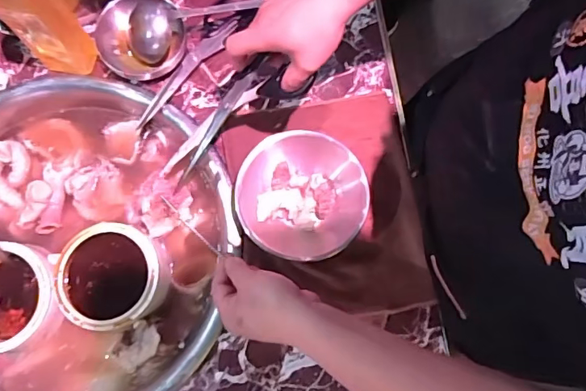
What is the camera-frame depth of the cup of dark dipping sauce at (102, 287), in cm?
59.4
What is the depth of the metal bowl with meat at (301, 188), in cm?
57.9
